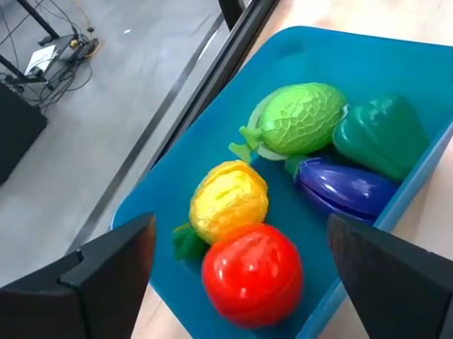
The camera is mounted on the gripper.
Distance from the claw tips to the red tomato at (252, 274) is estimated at 5.4 cm.
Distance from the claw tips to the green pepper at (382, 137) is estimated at 11.5 cm.
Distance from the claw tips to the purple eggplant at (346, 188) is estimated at 9.4 cm.
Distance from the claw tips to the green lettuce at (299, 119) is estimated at 11.5 cm.
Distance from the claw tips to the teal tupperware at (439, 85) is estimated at 14.4 cm.
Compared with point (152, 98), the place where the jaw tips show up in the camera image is lower.
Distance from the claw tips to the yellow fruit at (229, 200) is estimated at 7.8 cm.
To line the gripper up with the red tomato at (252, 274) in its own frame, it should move 0.9 cm to the right and 4.4 cm down.
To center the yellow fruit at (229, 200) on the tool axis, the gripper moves 0.1 cm to the left and 2.5 cm down.
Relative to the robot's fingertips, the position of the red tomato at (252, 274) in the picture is lower.
